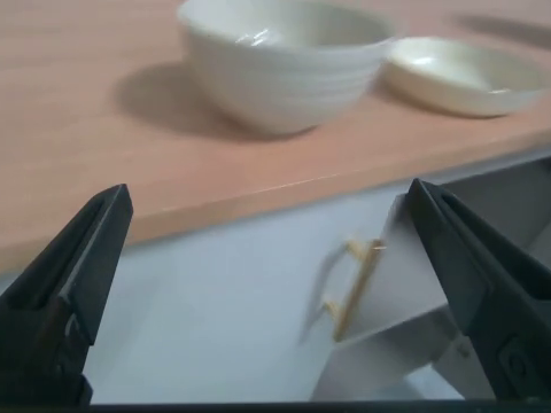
Prompt: I want to know how far the spot at (239, 165) is from the camera. Tell me briefly.
Response: It's roughly 8.4 in from the lens.

Prompt: Is it the spot at (470, 266) or the spot at (305, 333) that's farther from the camera? Tell me briefly.
Response: The spot at (305, 333), it's more distant.

Prompt: At which pixel can you see a bowl, and how far away, in inches?
Response: (285, 57), 7.2 in

